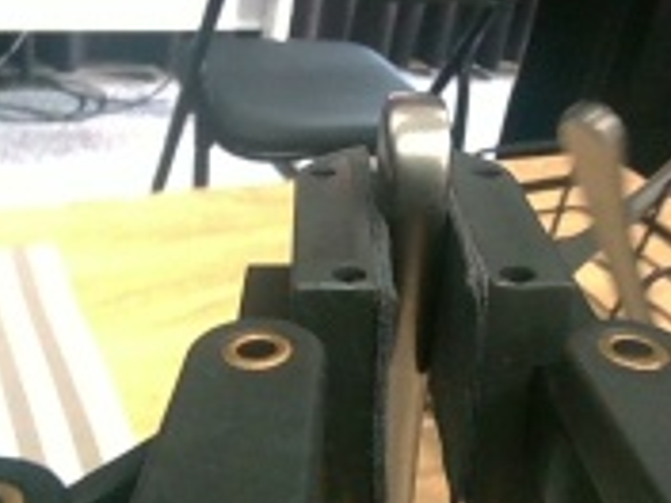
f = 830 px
Does the spot at (104,85) sit beyond the 370 centimeters mark from the camera? No
Now find how far the spot at (173,51) is from the spot at (600,455). Reply in plain English. They're about 230 centimeters apart.
Estimate how far from the lens the spot at (120,390) is. Reply in plain English. Close to 40 centimeters.
